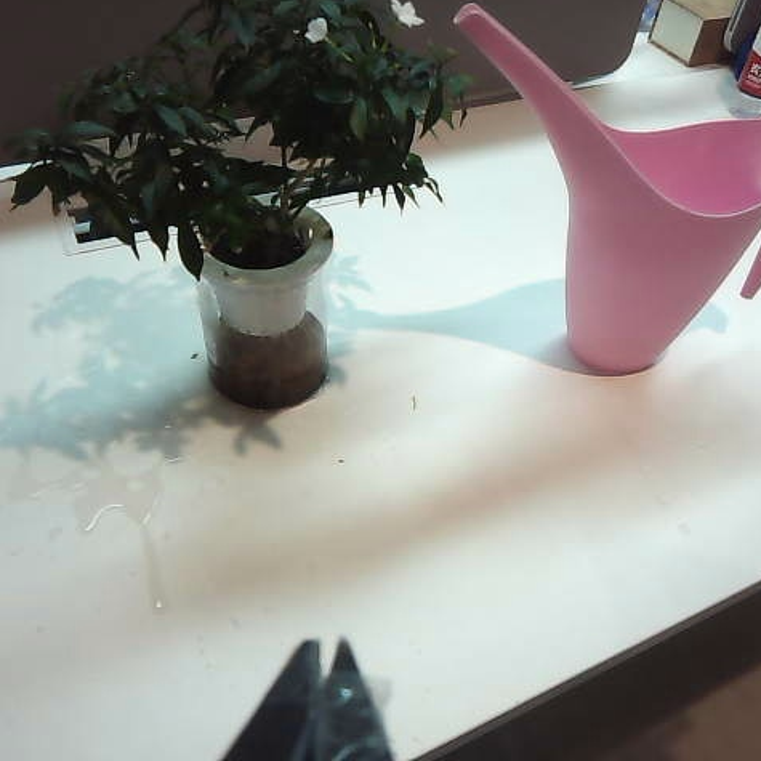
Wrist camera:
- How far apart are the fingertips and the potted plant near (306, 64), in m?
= 0.398
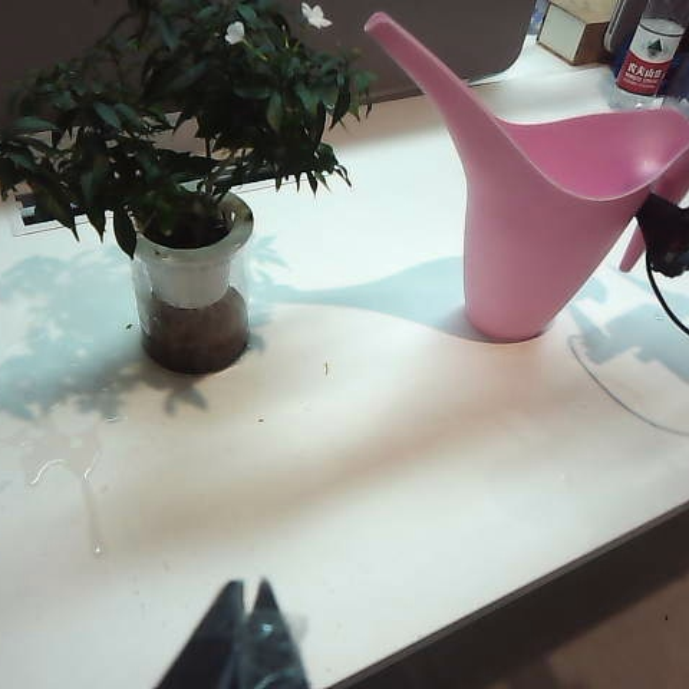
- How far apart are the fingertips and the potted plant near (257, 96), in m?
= 0.379
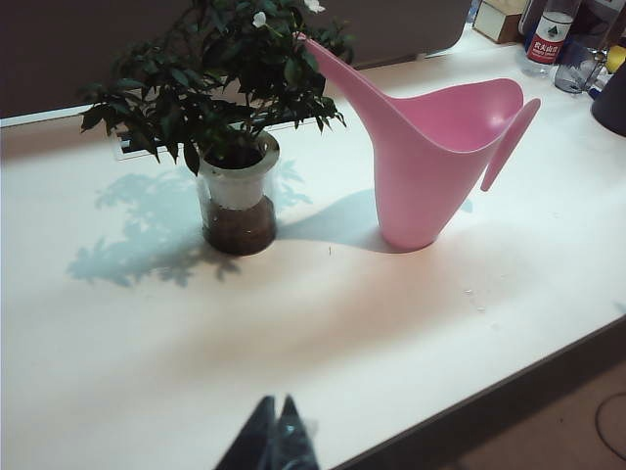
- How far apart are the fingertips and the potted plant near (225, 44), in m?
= 0.406
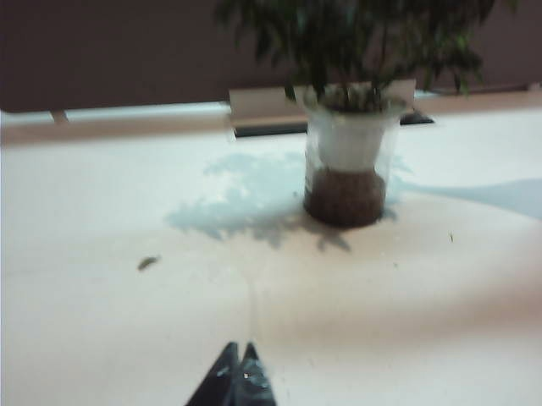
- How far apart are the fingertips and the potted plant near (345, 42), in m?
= 0.275
